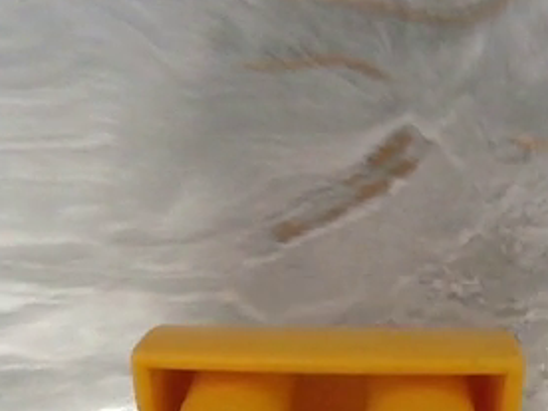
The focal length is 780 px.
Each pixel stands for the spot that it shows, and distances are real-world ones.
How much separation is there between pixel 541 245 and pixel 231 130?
0.04 meters

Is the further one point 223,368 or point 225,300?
point 225,300

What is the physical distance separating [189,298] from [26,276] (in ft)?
0.08

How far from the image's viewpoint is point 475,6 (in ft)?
0.31

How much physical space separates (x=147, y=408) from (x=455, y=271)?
0.174 feet

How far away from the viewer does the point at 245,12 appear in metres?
0.10

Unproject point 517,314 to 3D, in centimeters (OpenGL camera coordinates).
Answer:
(3.3, -1.5, -10.4)

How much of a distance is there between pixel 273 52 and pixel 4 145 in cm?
3.9

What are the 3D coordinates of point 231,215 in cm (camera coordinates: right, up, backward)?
(-0.6, -0.1, -10.7)

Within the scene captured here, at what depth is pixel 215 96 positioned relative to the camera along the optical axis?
4.06 inches

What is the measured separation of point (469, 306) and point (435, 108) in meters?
0.03

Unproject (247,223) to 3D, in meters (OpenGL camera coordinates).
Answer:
(-0.004, -0.003, -0.106)

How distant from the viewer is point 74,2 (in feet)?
0.34

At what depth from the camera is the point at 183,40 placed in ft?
0.34

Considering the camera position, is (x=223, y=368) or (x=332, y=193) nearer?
(x=223, y=368)

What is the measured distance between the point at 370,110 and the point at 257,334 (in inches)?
1.68

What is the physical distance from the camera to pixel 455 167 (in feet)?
0.33

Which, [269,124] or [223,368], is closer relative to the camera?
[223,368]

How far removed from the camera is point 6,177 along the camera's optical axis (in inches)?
4.33

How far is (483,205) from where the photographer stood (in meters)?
0.10

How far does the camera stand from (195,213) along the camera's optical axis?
0.352ft
